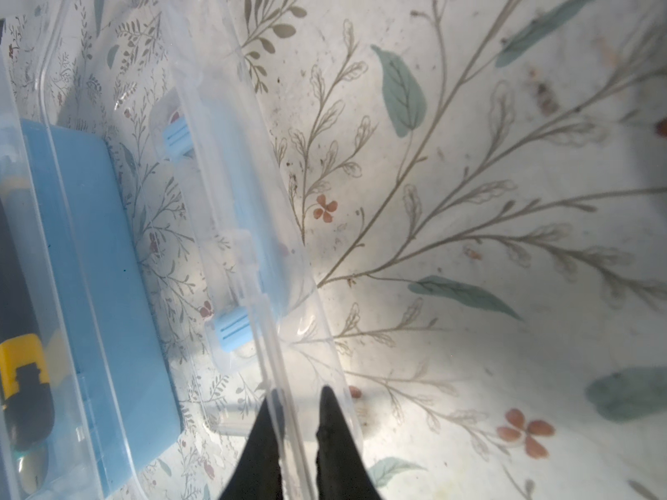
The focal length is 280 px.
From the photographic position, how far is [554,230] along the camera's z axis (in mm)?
92

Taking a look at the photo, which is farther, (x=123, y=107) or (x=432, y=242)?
(x=123, y=107)

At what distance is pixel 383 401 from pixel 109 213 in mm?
228

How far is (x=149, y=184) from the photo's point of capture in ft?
0.637

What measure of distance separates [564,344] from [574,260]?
0.024 metres

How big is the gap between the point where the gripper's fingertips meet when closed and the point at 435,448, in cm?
6.1

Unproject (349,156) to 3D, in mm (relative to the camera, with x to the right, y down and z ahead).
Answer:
(6, -37, 119)

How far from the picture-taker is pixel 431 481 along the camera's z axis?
4.72 inches

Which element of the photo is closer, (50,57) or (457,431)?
(457,431)

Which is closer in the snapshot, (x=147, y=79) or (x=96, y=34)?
(x=147, y=79)

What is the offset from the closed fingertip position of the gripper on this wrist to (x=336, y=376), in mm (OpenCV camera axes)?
(13, 6, 37)

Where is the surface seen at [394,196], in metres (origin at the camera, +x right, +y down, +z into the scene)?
(0.023, -0.020, 0.112)

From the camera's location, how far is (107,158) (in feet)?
0.700

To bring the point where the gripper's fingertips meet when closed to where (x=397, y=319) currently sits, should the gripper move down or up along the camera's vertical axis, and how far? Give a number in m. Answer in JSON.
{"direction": "up", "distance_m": 0.022}

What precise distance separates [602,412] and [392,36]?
131mm

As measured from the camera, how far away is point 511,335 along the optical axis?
10.0 centimetres

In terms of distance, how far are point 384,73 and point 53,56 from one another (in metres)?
0.367

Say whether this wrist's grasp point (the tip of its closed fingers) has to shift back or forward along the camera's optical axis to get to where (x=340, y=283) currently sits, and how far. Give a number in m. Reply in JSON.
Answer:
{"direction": "forward", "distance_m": 0.034}

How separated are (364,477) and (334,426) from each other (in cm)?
1.5

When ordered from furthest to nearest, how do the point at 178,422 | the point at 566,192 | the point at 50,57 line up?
the point at 50,57 > the point at 178,422 > the point at 566,192

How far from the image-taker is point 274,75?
5.15 inches

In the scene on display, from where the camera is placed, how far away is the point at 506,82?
92 mm

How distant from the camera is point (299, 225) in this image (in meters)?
0.135

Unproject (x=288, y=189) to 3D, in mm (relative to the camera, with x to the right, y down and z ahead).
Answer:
(-23, -28, 136)

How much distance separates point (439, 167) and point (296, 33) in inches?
3.36

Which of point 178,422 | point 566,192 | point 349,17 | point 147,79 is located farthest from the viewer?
point 178,422

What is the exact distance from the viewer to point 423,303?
0.112m
